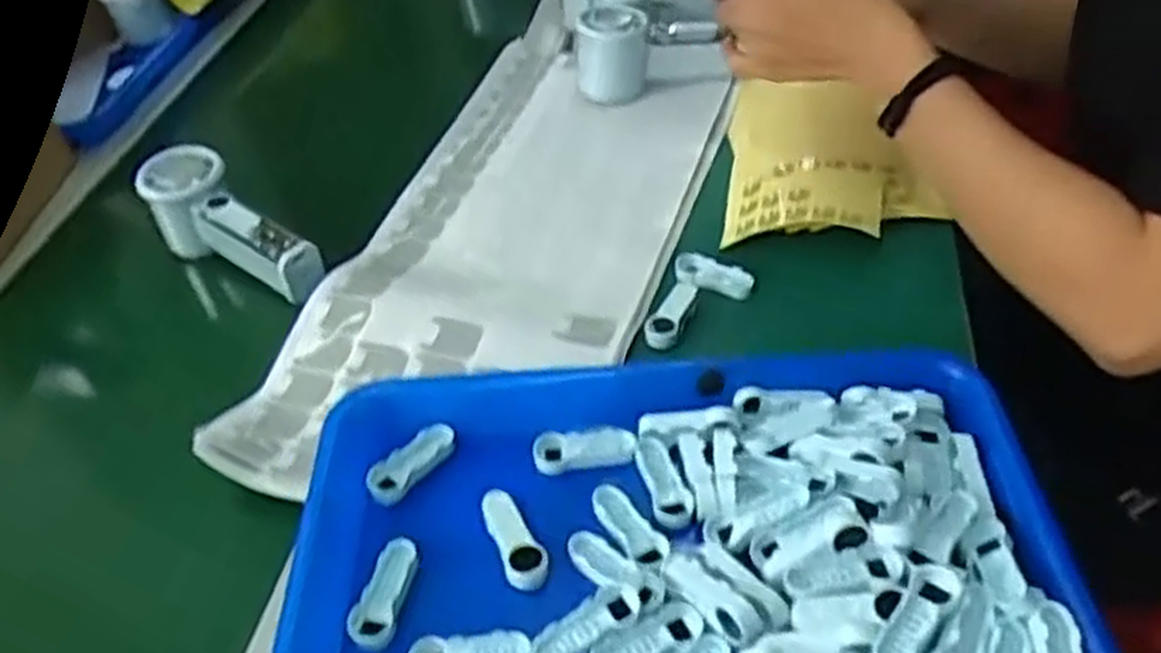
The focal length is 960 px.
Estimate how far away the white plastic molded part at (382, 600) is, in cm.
42.8
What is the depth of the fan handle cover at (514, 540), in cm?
44.1
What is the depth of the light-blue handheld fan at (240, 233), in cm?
63.0
